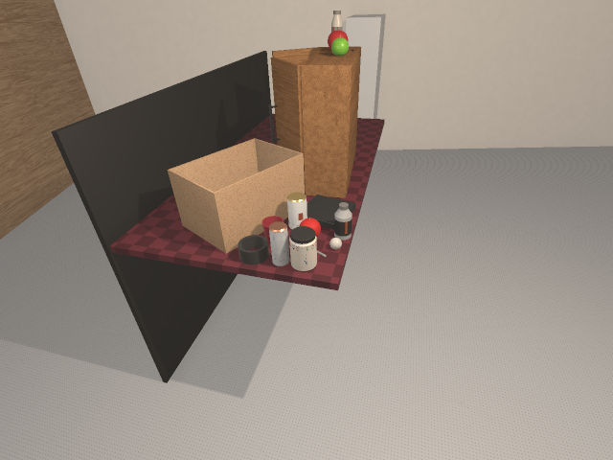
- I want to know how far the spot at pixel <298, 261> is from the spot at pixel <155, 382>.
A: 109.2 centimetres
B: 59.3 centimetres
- A
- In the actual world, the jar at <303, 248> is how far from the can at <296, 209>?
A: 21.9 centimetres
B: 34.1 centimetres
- A
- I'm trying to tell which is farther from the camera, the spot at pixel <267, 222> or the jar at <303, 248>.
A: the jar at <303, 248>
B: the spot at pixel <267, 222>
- B
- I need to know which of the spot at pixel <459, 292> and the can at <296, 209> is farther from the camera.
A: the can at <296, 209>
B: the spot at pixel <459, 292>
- B
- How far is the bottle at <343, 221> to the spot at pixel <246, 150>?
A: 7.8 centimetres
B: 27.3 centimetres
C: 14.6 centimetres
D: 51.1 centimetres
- D
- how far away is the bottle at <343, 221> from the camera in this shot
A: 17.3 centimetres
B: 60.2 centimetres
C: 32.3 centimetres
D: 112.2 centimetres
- D
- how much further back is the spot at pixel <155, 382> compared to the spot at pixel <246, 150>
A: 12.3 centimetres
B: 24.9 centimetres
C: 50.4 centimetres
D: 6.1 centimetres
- B
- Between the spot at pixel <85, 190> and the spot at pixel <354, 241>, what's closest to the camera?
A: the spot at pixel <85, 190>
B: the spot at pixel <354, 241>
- A
